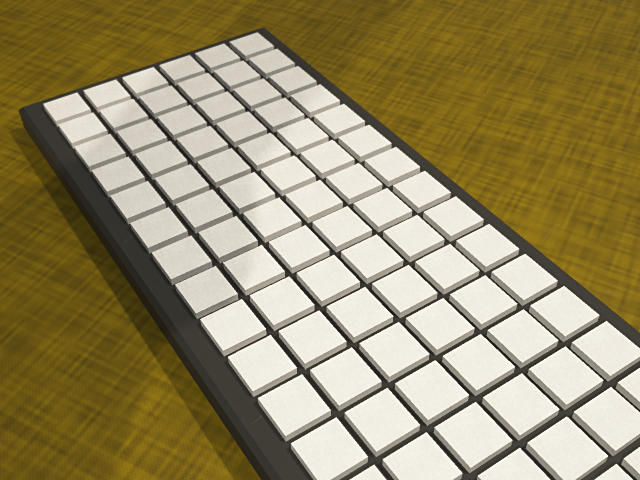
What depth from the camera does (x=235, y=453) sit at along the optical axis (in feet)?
0.829

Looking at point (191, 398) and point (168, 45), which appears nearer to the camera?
point (191, 398)

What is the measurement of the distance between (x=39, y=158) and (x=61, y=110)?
24 mm

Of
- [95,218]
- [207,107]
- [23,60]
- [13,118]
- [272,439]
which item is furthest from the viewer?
[23,60]

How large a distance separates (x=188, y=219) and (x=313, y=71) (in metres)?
0.117

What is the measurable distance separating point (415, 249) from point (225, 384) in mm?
86

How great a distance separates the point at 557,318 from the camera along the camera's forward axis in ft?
0.874

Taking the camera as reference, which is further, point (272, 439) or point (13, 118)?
point (13, 118)

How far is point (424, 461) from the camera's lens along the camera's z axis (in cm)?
22.9

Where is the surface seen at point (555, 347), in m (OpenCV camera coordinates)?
(0.077, 0.035, 0.262)

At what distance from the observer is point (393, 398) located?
9.62 inches

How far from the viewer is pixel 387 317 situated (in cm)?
26.8

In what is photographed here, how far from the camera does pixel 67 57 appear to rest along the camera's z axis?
0.424 m

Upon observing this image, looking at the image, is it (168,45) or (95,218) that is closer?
(95,218)

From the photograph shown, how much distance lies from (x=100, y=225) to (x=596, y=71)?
25.9 centimetres

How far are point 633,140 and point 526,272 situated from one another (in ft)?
0.407

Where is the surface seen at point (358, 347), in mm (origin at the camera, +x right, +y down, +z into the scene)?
(13, 35, 262)

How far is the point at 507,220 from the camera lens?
12.95 inches

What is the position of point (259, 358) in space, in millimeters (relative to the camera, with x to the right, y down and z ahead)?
(-19, 38, 256)

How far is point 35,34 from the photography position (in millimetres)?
441

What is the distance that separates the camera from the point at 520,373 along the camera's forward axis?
0.254 m

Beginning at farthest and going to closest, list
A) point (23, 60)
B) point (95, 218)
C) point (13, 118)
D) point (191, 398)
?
point (23, 60) > point (13, 118) > point (95, 218) > point (191, 398)

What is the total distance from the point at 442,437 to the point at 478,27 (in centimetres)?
27.5
